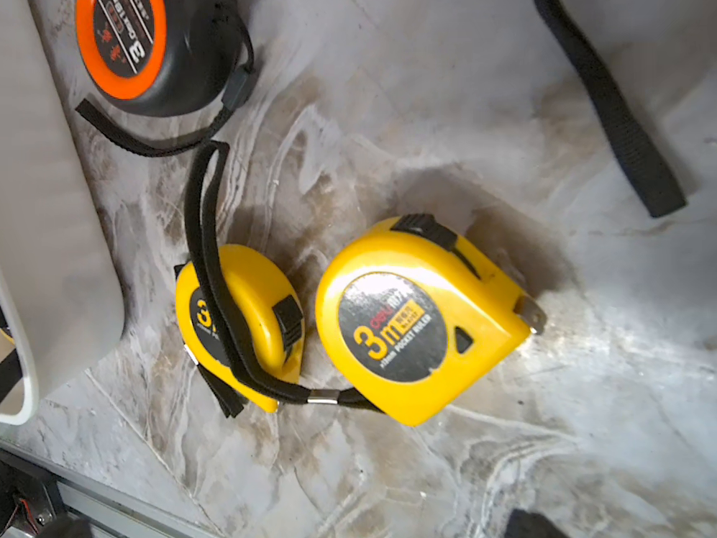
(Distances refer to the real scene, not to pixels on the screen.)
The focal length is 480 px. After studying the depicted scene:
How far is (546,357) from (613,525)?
0.05 m

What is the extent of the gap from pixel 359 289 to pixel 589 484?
9.2 cm

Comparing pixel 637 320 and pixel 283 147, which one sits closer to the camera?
pixel 637 320

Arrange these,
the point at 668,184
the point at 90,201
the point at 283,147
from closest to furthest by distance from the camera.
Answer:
the point at 668,184, the point at 283,147, the point at 90,201

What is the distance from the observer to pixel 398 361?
152mm

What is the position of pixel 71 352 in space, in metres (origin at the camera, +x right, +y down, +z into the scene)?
(-0.145, 0.039, 0.228)

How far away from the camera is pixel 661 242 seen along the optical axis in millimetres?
133

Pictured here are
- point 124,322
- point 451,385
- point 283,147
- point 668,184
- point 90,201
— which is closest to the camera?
point 668,184

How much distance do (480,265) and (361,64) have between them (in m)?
0.07

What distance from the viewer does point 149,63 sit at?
5.99 inches

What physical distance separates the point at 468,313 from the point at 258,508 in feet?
0.60

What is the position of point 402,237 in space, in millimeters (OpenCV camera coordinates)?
(12, -8, 140)

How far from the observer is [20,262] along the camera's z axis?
20.3 cm

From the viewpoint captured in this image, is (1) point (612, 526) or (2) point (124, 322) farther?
(2) point (124, 322)

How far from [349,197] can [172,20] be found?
7.8 centimetres

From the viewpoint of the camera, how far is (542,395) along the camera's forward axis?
16.1cm

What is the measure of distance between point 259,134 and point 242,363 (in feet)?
0.27

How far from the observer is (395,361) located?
0.15 meters

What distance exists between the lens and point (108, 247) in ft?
0.84

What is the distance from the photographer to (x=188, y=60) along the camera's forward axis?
151 mm

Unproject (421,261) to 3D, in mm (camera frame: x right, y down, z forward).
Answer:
(16, -2, 137)

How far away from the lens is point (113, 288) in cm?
25.1

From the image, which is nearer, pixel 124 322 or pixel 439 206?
pixel 439 206
